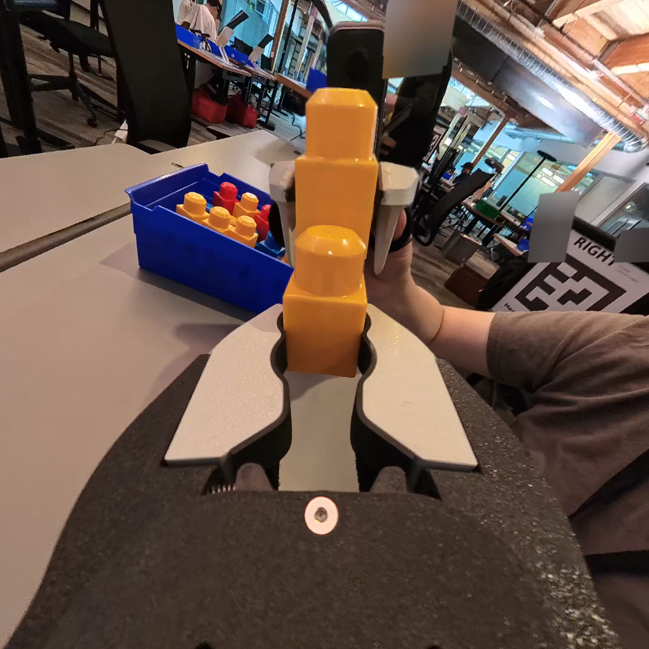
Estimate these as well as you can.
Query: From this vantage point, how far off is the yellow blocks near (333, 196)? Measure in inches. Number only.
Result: 4.1
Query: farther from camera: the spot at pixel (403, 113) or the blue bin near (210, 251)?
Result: spot at pixel (403, 113)
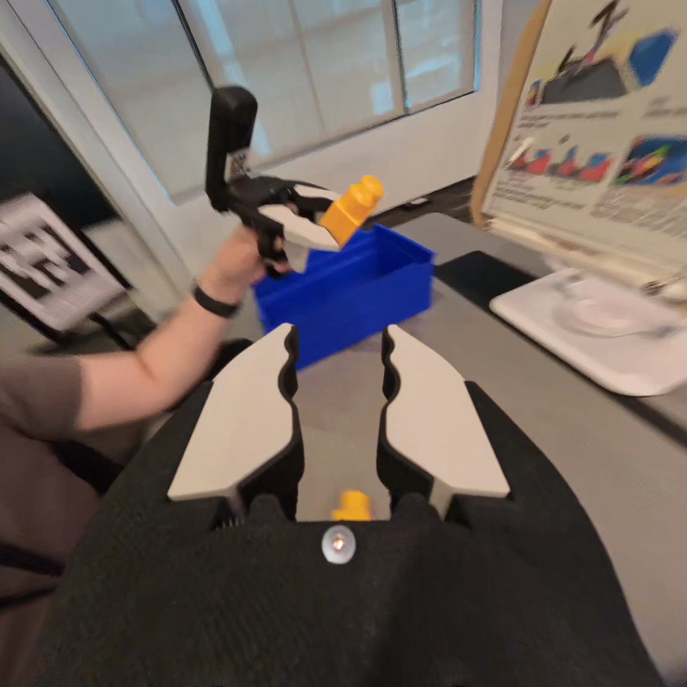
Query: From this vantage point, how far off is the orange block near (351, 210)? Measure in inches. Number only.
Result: 10.5
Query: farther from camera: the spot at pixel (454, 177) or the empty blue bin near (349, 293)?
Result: spot at pixel (454, 177)
